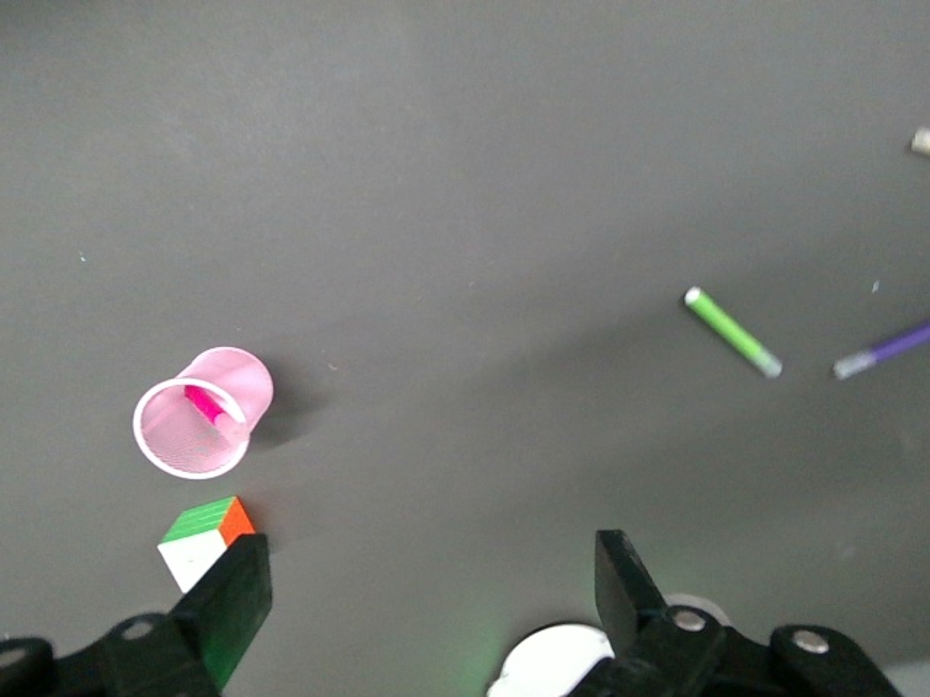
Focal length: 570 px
The separation between the fingertips and the pink cup @ 195,420 measures 42.6cm.
